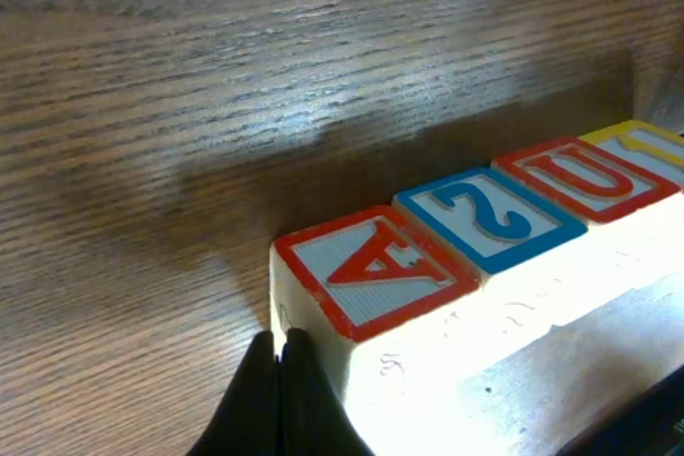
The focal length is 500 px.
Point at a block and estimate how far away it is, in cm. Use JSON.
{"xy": [610, 193], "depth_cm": 11.1}
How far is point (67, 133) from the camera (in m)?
0.073
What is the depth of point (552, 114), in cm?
12.6
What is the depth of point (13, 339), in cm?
8.6
